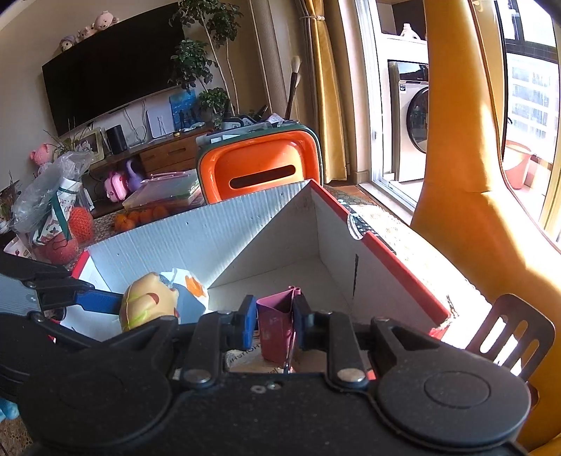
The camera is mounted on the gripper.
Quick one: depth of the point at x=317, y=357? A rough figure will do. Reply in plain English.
I'd say 21 centimeters.
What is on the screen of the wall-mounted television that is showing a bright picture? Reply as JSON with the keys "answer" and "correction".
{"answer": null, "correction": "The television's screen is dark and shows no picture."}
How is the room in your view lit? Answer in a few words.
Bright, with daylight from the windows.
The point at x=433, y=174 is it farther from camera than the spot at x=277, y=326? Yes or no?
Yes.
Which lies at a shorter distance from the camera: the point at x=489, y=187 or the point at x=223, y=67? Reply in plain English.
The point at x=489, y=187, it seems.
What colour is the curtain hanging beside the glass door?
The curtain is golden yellow.
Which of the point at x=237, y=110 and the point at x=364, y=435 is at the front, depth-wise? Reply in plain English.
Closer: the point at x=364, y=435
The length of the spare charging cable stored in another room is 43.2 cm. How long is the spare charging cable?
The spare charging cable is 43.2 cm long.
